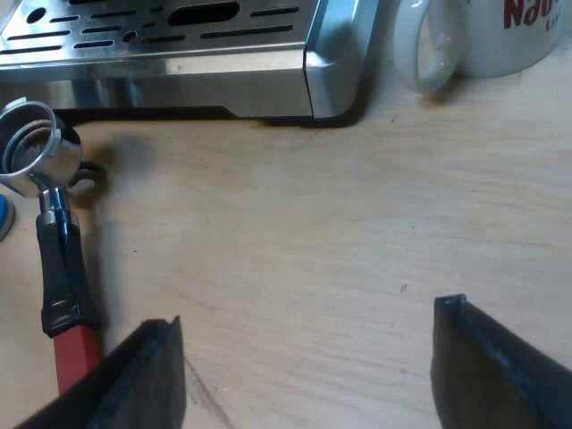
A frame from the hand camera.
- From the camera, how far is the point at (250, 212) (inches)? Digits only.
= 13.9
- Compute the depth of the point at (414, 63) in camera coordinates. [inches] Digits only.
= 12.0
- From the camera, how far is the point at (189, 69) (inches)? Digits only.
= 14.2
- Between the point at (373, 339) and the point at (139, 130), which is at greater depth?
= point at (139, 130)
